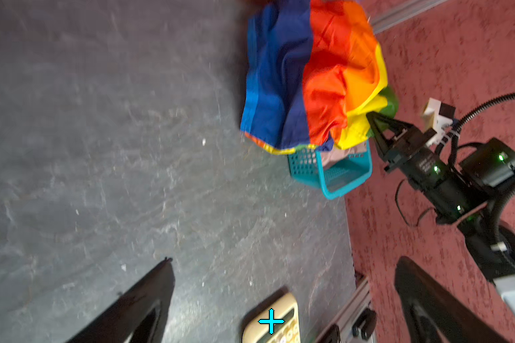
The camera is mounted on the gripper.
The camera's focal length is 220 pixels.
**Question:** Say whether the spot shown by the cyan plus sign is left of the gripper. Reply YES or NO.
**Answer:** YES

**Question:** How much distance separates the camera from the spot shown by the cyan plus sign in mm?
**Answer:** 390

